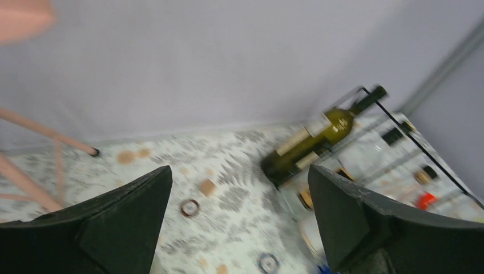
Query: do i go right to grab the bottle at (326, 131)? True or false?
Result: True.
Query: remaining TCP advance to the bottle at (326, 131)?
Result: Around 9.6 inches.
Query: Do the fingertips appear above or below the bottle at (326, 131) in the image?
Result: Below.
